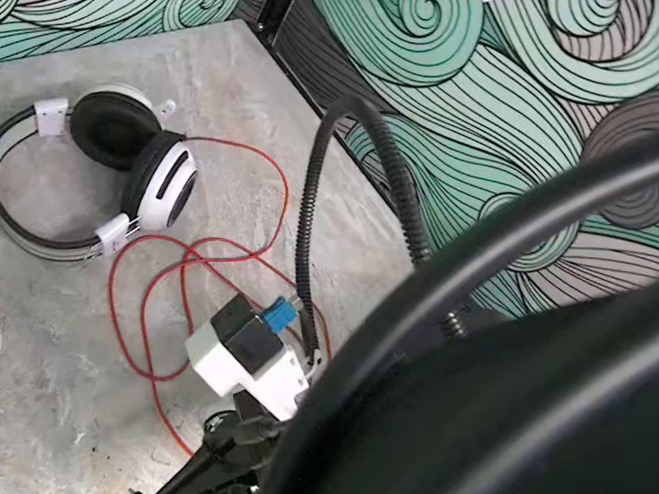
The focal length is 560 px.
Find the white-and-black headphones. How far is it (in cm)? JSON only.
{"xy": [114, 123], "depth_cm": 59.5}
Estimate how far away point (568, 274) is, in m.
0.742
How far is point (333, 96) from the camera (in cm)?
91.0
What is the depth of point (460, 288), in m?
0.068
